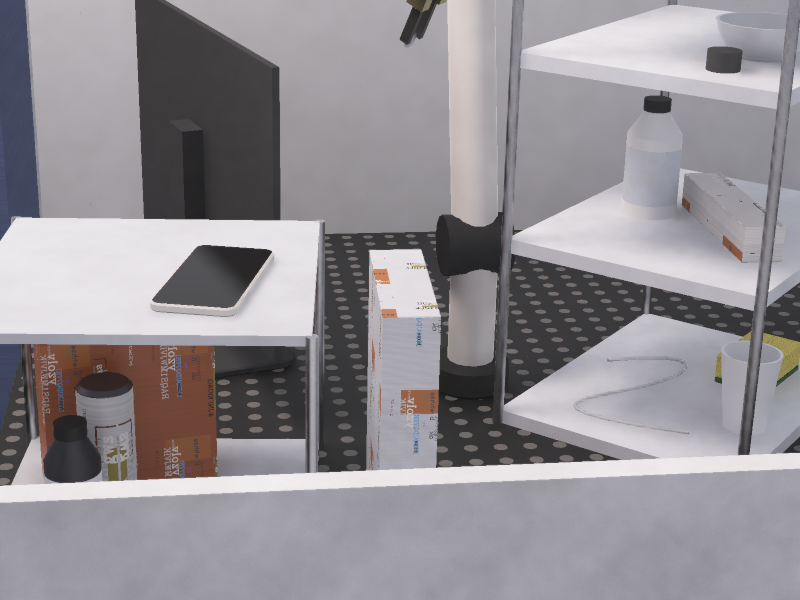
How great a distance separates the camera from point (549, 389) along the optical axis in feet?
5.65

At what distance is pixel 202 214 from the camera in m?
1.78

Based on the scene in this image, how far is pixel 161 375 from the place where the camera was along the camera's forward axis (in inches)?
57.45

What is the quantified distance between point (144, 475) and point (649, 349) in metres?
0.67

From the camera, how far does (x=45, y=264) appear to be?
1379 millimetres

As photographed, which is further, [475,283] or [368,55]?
[368,55]

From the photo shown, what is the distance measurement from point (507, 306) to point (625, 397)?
7.63 inches

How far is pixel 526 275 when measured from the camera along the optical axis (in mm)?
2125

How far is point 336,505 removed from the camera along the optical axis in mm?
857

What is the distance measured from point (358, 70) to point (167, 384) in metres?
0.86

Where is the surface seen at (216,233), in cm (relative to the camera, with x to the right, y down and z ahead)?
(-18.0, -6.5, 147.3)

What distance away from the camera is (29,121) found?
2.90m

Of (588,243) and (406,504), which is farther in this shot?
(588,243)

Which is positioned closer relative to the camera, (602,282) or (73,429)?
(73,429)

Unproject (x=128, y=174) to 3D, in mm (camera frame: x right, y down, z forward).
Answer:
(-399, -184, 2206)

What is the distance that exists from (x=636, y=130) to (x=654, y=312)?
412mm

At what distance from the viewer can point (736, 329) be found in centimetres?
195.0

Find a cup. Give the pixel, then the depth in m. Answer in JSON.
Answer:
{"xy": [737, 380], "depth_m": 1.596}
